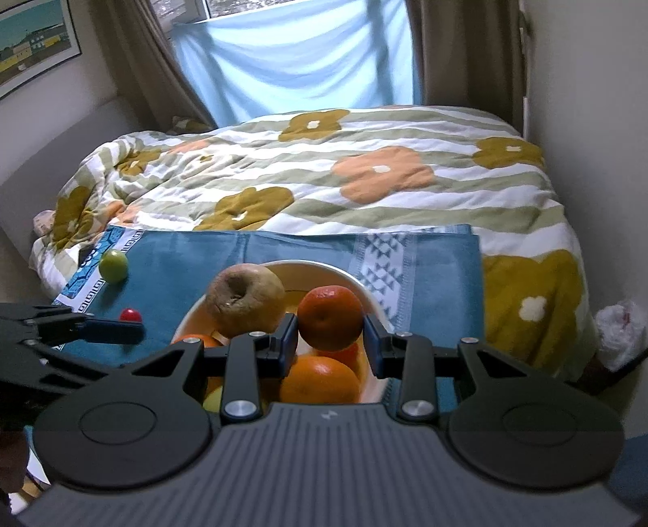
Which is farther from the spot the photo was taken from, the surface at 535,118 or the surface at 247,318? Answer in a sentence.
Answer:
Comparing the surface at 535,118 with the surface at 247,318, the object at greater depth is the surface at 535,118.
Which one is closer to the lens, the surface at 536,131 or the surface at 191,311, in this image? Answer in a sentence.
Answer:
Comparing how far the surface at 536,131 and the surface at 191,311 are from the camera, the nearer is the surface at 191,311.
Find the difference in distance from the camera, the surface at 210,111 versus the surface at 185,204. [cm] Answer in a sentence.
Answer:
The offset in depth of the surface at 210,111 relative to the surface at 185,204 is 69.1 centimeters.
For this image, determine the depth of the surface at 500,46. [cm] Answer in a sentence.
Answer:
The surface at 500,46 sits 91.0 centimeters from the camera.
